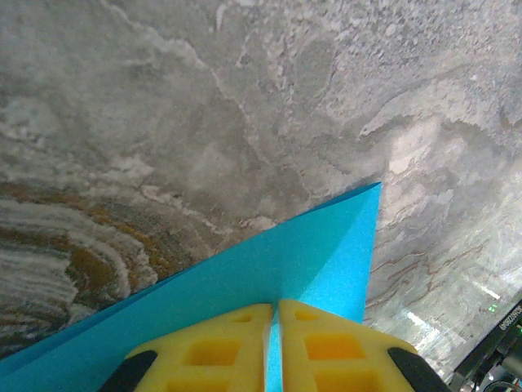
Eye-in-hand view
Is the fingertip distance to the paper @ [312, 259] shorter than 0.05m? (Y/N)
=> Y
